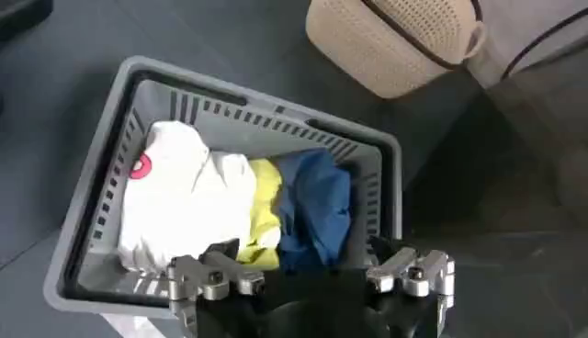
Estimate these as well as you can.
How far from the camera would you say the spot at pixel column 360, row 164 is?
52.3 centimetres
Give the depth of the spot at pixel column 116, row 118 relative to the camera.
35.2 centimetres
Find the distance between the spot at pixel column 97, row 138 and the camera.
33.0 centimetres
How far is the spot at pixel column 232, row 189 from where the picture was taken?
47.0 centimetres
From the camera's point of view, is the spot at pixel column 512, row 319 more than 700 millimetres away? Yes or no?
No
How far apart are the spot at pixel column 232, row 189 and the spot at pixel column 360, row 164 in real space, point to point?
21.9 centimetres
